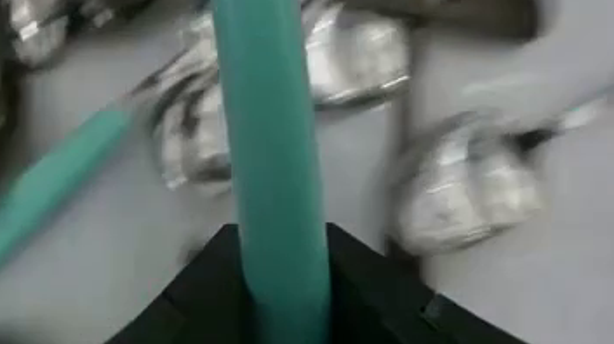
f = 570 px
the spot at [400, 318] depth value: 0.071 metres
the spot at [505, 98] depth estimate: 0.183 metres
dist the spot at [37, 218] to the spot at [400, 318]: 0.139 metres
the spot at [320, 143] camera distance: 0.181 metres
